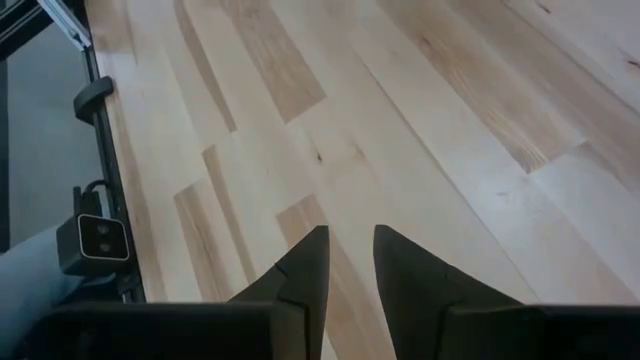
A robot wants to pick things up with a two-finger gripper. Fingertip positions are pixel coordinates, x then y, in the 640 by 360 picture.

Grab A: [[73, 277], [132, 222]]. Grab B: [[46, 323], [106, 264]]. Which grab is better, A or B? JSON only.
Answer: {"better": "A", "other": "finger_hits_object"}

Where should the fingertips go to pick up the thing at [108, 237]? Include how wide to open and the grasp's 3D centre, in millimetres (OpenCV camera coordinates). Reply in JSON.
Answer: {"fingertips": [[85, 298], [133, 234]], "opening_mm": 68, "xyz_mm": [-186, 73, 282]}

